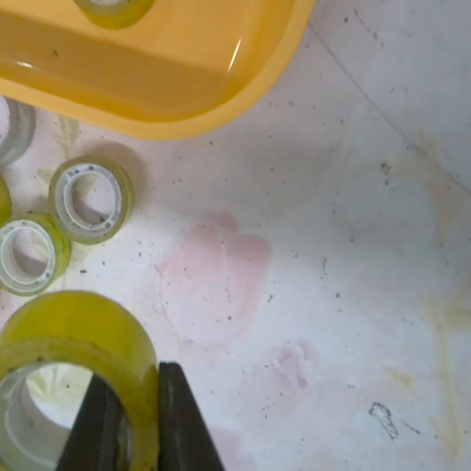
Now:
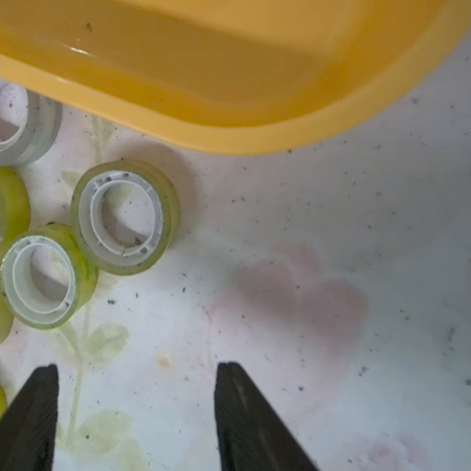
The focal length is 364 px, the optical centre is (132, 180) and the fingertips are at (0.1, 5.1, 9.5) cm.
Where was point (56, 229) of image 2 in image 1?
[36, 215]
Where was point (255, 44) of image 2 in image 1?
[182, 65]
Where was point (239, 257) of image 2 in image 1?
[180, 224]
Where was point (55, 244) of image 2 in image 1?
[36, 226]
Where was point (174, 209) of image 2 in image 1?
[130, 192]
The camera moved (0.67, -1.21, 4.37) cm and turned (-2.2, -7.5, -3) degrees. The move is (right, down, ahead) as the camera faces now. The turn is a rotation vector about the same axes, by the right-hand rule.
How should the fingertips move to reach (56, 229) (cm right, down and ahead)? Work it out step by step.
In image 1: (36, 215)
Lens distortion: small
With the camera's turn undone = (36, 215) rotated by (2.2, 7.5, 3) degrees = (84, 197)
Parallax in y = 197 - 229 = -32 px
Pixels from centre = 197 - 180 = 17 px
Depth = (focal length * move down - pixels from centre * move ahead) / parallax = (364 * (-1.21) - 17 * 4.37) / (-32) = (-440.44 - 74.29) / (-32) = -514.73 / (-32) = 16.1 cm
Right of the camera: about -3.3 cm
Down from the camera: about 2.0 cm
From the fingertips = (right, down, depth) - fingertips = (-3.3, 2.0, 16.1) - (0.1, 5.1, 9.5) = (-3.4, -3.1, 6.6) cm
Between the fingers? no
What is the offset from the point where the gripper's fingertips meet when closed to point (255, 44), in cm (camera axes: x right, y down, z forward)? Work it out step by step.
In image 1: (182, 65)
Lens distortion: small
With the camera's turn undone = (182, 65) rotated by (2.2, 7.5, 3) degrees = (239, 50)
Parallax in x = 239 - 255 = -16 px
Pixels from centre = 239 - 132 = 107 px
Depth = (focal length * move right - pixels from centre * move ahead) / parallax = (364 * 0.67 - 107 * 4.37) / (-16) = (243.88 - 467.59) / (-16) = -223.71 / (-16) = 14.0 cm
Right of the camera: about 4.7 cm
Down from the camera: about -4.9 cm
From the fingertips = (right, down, depth) - fingertips = (4.7, -4.9, 14.0) - (0.1, 5.1, 9.5) = (4.6, -10.0, 4.5) cm
Between the fingers? no
